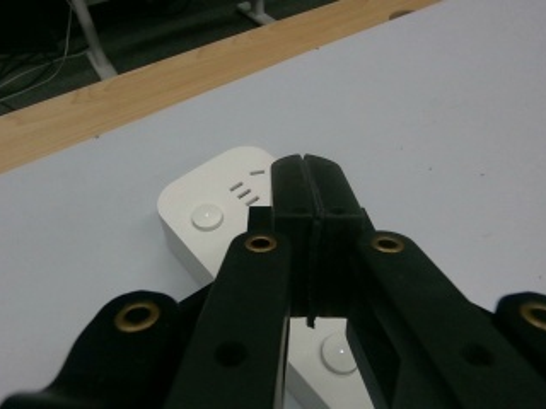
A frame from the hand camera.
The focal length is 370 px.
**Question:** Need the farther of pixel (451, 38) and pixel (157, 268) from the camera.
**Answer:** Comparing pixel (157, 268) and pixel (451, 38), the more distant object is pixel (451, 38).

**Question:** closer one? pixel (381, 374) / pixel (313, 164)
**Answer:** Between pixel (313, 164) and pixel (381, 374), the nearer to the camera turns out to be pixel (381, 374).

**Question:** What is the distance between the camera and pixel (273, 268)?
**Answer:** The image puts pixel (273, 268) at a depth of 69 millimetres.

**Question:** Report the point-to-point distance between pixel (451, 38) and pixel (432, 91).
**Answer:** Pixel (432, 91) lies at a distance from pixel (451, 38) of about 92 millimetres.

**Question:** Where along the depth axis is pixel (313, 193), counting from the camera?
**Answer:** In camera coordinates, pixel (313, 193) has a depth of 90 millimetres.

